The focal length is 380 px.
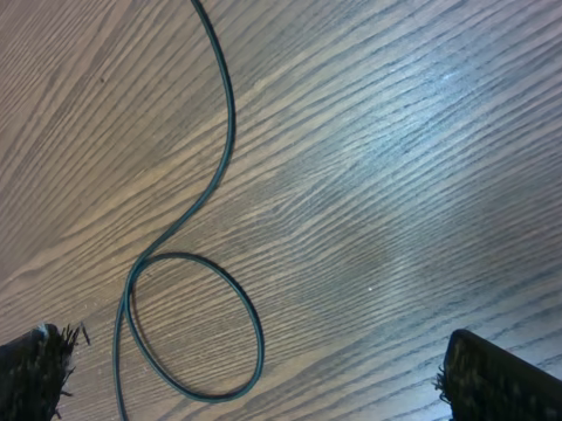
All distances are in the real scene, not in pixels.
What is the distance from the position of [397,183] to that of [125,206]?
0.657ft

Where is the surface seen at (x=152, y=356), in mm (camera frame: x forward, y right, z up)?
(294, -101, -115)

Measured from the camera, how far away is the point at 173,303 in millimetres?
280

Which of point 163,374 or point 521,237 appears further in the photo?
point 163,374

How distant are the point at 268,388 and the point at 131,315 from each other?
125 millimetres

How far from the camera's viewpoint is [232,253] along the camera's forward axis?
25.5 centimetres

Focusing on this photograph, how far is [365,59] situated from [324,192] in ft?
0.25

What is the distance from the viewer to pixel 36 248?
338mm

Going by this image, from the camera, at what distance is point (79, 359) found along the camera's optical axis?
0.33 m

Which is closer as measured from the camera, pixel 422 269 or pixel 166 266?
pixel 422 269

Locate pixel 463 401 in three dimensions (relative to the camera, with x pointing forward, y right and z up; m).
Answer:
(0.089, 0.042, -0.044)

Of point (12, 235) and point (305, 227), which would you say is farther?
point (12, 235)

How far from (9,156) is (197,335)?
248 millimetres

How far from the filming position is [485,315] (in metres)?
0.20

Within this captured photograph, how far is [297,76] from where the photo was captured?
22.5 cm

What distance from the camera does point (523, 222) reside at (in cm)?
18.9

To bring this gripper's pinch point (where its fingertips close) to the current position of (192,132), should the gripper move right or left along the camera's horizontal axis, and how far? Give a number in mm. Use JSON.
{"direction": "left", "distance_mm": 56}

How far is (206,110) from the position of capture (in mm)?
251

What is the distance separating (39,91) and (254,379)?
0.29 metres

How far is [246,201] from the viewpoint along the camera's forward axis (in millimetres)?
247

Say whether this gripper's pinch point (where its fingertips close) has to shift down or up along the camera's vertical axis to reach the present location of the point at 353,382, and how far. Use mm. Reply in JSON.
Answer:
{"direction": "down", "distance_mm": 70}

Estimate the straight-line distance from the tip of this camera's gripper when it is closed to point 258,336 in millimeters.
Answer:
167

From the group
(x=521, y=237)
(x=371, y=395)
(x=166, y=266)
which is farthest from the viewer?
(x=166, y=266)

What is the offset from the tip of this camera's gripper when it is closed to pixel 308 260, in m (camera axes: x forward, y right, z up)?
(0.140, 0.021, 0.004)

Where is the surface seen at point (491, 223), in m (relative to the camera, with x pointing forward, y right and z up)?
(0.194, 0.105, -0.007)

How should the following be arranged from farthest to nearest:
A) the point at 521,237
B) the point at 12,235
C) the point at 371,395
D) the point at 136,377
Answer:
the point at 12,235
the point at 136,377
the point at 371,395
the point at 521,237

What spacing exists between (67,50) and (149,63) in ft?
0.29
